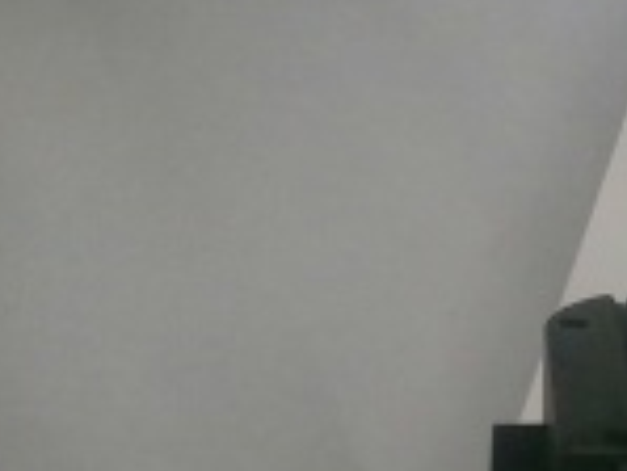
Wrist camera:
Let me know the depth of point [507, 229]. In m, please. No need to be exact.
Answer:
Around 0.20 m.
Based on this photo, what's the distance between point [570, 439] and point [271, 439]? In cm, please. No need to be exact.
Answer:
Estimated: 12 cm.
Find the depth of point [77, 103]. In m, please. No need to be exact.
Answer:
It's about 0.24 m away.
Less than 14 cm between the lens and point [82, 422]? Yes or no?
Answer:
no
